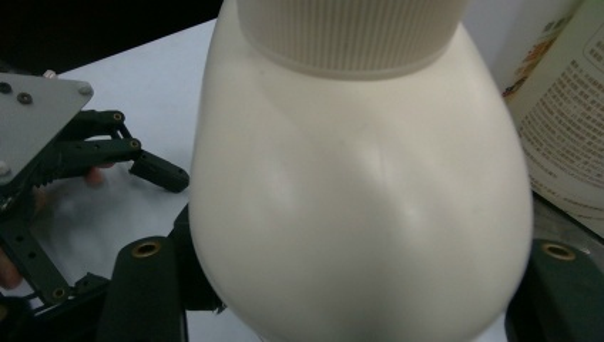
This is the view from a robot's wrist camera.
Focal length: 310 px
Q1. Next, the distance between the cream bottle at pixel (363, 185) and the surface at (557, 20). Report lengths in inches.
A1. About 5.6 in, straight-line.

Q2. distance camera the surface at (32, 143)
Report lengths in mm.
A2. 128 mm.

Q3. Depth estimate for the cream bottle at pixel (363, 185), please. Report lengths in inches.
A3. Maybe 2.3 in.

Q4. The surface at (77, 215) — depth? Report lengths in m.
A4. 0.233 m from the camera.

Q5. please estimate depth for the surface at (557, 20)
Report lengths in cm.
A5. 13.4 cm.

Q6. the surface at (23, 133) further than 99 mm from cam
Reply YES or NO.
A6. YES

